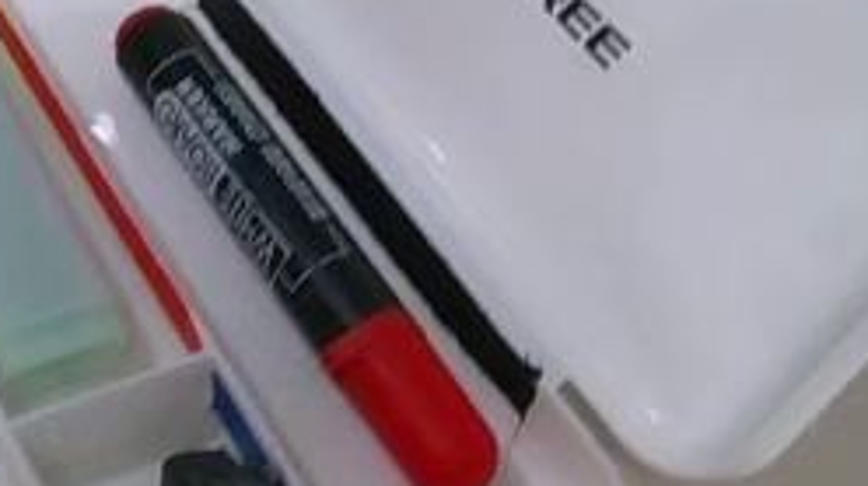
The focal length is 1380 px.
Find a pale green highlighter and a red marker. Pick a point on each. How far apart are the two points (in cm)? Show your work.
Pale green highlighter: pixel (29, 284), depth ≈ 25.8 cm
Red marker: pixel (379, 354), depth ≈ 24.5 cm
Gap across the image ≈ 6.6 cm
Depth gap = 25.8 - 24.5 = 1.3 cm
Straight-line distance = √(gap across the image² + depth gap²) = √(6.6² + 1.3²) = 6.7 cm
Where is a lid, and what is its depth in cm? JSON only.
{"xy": [680, 92], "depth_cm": 24.3}
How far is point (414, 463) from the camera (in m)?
0.236
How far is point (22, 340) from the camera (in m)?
0.249
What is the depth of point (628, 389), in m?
0.246
